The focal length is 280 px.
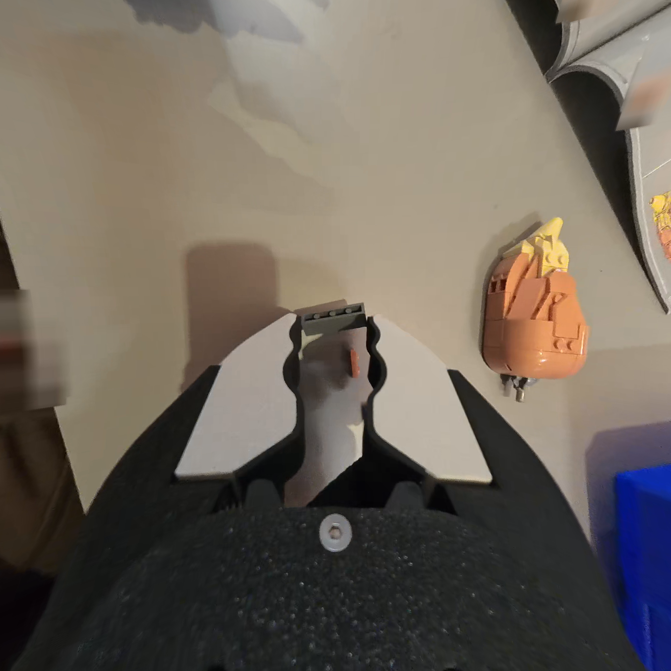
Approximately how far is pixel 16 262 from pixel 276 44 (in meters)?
0.182

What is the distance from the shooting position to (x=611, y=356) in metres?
0.193

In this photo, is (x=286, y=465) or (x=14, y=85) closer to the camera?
(x=286, y=465)

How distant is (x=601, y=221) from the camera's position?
7.53 inches

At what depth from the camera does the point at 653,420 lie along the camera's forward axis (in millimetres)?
198

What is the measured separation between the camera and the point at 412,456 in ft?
0.220

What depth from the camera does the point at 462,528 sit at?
5.1 centimetres

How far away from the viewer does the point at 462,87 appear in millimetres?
177

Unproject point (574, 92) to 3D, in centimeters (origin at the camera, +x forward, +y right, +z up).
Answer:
(18.8, 15.9, 16.2)

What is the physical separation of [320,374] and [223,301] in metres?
0.068

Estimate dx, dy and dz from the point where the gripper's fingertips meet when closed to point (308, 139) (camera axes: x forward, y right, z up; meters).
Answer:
(0.019, -0.016, 0.106)

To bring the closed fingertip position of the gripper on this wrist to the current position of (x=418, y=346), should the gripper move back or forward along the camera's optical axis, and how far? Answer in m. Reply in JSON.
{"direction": "back", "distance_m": 0.039}

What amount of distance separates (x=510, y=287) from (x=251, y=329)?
0.151 m

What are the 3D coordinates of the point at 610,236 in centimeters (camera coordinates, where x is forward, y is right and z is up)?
(19.2, 18.8, 6.8)

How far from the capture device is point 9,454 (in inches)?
5.37

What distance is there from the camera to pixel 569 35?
0.537ft

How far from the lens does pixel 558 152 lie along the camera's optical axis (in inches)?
7.33

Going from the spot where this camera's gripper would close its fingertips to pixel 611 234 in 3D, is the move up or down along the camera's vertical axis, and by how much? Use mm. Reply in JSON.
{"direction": "up", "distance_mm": 61}

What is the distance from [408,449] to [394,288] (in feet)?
0.388

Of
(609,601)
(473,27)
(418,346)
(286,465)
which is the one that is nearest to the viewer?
(609,601)

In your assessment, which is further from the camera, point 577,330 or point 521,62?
point 521,62

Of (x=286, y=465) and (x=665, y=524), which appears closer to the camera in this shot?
(x=286, y=465)

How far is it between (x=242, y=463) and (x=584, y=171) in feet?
0.872

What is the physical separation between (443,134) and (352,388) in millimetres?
167

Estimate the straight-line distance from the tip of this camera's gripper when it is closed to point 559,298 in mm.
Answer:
121

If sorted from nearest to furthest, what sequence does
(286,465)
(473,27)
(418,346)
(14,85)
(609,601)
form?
1. (609,601)
2. (286,465)
3. (418,346)
4. (14,85)
5. (473,27)

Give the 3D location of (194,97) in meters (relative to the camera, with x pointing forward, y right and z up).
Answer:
(0.154, -0.077, 0.130)
